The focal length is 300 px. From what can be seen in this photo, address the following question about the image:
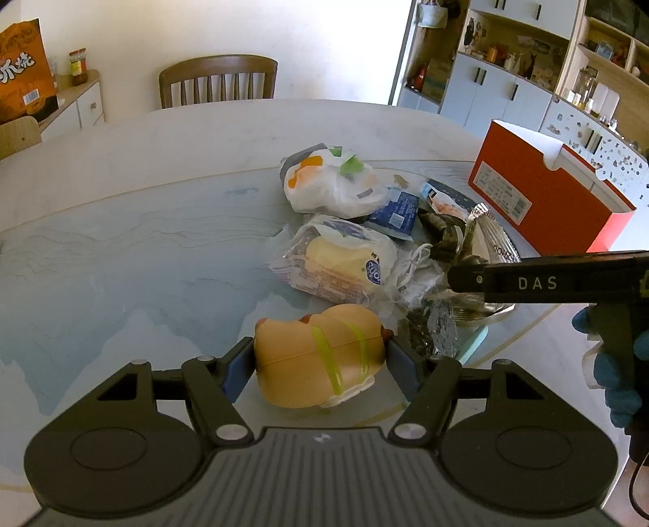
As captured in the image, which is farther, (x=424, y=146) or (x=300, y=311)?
(x=424, y=146)

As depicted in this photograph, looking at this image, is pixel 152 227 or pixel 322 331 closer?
pixel 322 331

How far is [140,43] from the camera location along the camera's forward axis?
72.1 centimetres

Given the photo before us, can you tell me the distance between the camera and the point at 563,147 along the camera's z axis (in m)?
0.43

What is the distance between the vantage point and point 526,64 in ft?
5.35

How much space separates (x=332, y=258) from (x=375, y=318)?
2.61 inches

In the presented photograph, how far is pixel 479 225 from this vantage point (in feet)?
0.66

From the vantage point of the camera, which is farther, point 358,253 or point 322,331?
point 358,253

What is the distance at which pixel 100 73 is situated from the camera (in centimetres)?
72.2

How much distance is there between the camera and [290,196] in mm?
236

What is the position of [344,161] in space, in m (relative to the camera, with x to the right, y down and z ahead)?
(0.020, -0.091, 0.244)

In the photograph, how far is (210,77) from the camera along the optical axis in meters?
0.91

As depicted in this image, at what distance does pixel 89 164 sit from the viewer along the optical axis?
12.62 inches

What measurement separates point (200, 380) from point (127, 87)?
4.097ft

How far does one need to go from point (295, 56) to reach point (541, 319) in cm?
125.2

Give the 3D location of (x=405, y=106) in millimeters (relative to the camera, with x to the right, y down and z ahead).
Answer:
(897, -1743, 2811)

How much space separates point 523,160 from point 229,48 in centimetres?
110.2

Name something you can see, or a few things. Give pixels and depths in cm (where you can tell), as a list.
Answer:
- packaged bread (336, 264): 19.6 cm
- dark blue packet (398, 214): 28.7 cm
- tan hot-dog-shaped toy (320, 357): 12.2 cm
- white cord (413, 264)
- table (121, 243): 23.1 cm
